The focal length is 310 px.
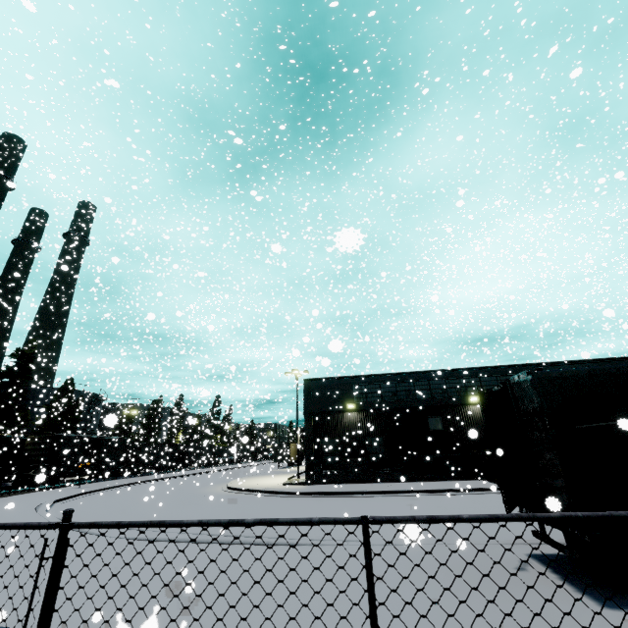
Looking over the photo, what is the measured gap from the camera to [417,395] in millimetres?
25000

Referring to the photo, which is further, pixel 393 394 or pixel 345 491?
pixel 393 394

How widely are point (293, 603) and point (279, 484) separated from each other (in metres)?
21.9

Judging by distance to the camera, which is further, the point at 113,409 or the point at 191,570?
the point at 113,409

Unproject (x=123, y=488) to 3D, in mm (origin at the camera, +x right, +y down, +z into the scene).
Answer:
(-18557, 16935, 30531)

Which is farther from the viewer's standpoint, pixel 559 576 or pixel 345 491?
pixel 345 491

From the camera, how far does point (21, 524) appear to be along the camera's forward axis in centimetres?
218

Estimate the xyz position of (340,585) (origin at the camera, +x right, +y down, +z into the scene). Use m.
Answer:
(0.51, 5.09, 5.89)

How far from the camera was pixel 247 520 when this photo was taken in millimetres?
1966

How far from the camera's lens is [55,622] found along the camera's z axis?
498cm

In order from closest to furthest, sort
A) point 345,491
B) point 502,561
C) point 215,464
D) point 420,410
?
point 502,561, point 345,491, point 420,410, point 215,464

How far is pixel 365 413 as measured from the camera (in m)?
24.9

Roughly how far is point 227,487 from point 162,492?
5319mm

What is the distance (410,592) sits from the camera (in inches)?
217

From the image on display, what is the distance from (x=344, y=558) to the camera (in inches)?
288

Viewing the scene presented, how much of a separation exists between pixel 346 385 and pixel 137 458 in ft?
117

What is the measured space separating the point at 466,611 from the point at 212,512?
14.0m

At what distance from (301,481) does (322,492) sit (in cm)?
560

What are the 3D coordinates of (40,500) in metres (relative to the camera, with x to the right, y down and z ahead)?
(-18.39, 12.58, 21.12)

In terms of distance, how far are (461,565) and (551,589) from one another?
1.66 meters

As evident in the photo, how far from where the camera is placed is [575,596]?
16.9 feet

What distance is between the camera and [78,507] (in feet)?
62.9

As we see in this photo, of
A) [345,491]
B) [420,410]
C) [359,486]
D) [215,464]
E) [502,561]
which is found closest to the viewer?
[502,561]
